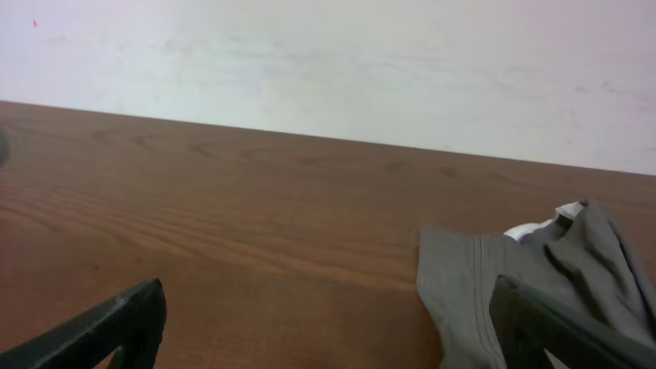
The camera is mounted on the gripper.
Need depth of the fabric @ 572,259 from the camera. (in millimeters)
Estimated at 318 mm.

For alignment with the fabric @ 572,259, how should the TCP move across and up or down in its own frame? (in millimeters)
To center the fabric @ 572,259 on the tool axis, the gripper moves 238 mm to the right and 129 mm down.

